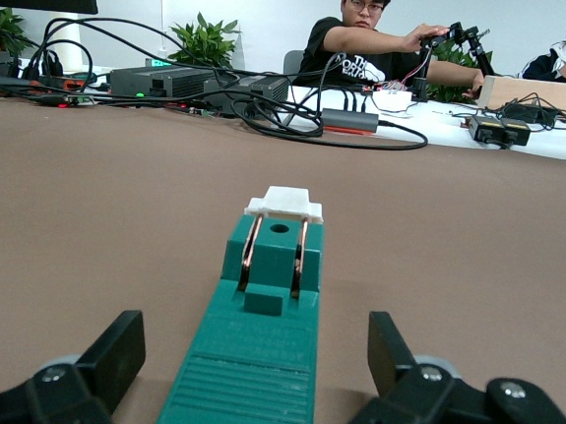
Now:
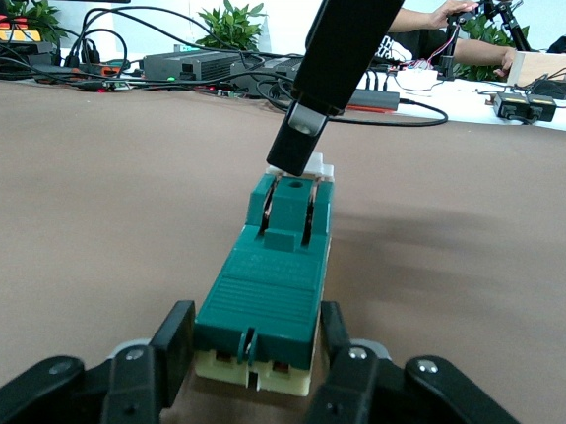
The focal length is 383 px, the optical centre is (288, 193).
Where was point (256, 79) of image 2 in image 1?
[231, 97]
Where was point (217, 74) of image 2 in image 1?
[189, 91]
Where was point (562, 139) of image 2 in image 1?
[540, 164]
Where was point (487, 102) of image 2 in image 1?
[462, 125]
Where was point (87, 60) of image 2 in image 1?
[47, 72]
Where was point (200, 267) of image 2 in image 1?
[165, 325]
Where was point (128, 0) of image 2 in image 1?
[95, 11]
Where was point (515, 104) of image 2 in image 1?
[491, 128]
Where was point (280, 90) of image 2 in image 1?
[255, 109]
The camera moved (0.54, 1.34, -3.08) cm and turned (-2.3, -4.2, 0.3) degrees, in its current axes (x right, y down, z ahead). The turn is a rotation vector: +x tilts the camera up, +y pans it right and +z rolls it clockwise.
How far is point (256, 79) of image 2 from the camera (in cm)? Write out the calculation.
Same point in image 1: (231, 97)
Lens distortion: small
Without the rotation = (231, 97) rotated by (2.3, 4.2, -0.3) degrees = (258, 82)
Disparity in y = 82 - 79 = 3 px, too small to triangulate
Estimated depth: about 67.2 cm
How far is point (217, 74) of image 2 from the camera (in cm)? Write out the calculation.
Same point in image 1: (189, 91)
Lens distortion: small
Without the rotation = (189, 91) rotated by (2.3, 4.2, -0.3) degrees = (217, 77)
Disparity in y = 77 - 74 = 3 px, too small to triangulate
Estimated depth: about 76.1 cm
